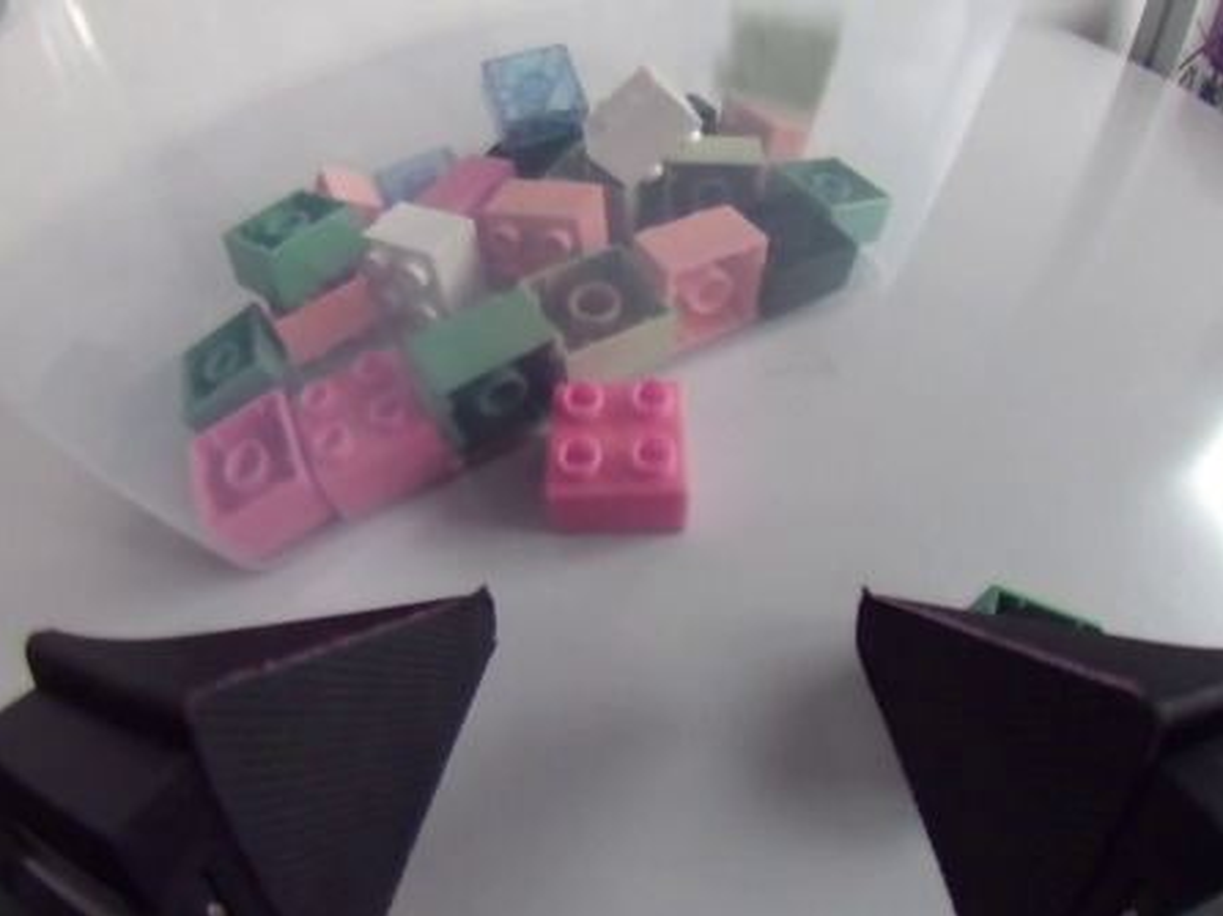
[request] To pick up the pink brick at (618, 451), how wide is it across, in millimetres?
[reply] Somewhere near 30mm.
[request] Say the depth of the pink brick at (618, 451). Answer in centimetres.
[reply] It's about 13.7cm away.
